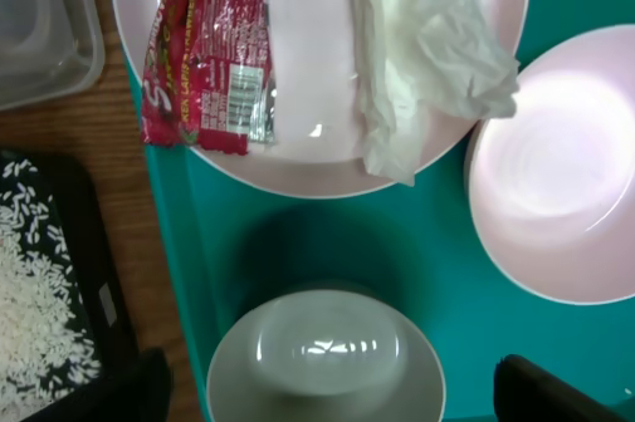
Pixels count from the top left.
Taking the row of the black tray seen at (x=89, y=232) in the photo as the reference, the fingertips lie below it.
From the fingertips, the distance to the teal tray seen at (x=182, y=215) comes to 15.8 cm.
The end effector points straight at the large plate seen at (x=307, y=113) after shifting 1.3 cm left and 3.2 cm up.
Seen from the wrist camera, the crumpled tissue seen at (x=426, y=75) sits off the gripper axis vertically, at 5.4 cm up.
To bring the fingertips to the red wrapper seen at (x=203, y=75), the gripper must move 6.1 cm left, 5.2 cm up and 13.1 cm forward.
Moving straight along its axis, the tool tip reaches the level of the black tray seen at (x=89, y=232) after 12.2 cm.
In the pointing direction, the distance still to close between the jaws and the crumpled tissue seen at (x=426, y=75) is 11.5 cm.
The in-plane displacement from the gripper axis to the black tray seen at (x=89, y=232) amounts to 13.0 cm left and 2.6 cm down.
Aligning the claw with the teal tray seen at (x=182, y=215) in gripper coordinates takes 8.3 cm left and 2.1 cm down.
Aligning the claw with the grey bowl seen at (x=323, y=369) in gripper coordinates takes 0.6 cm left and 11.8 cm down.
